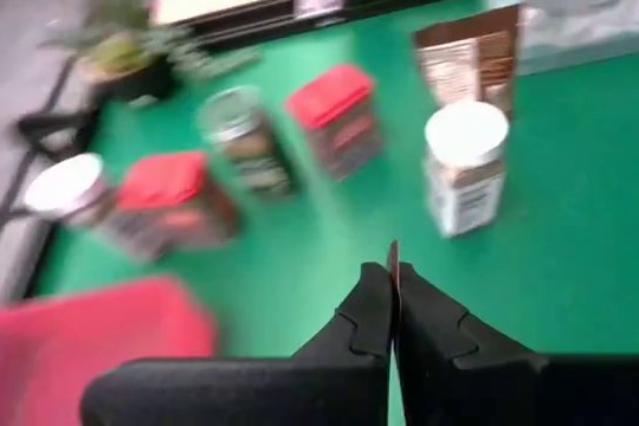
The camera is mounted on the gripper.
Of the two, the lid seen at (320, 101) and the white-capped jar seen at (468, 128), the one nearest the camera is the white-capped jar.
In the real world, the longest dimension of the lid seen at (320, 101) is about 7 cm.
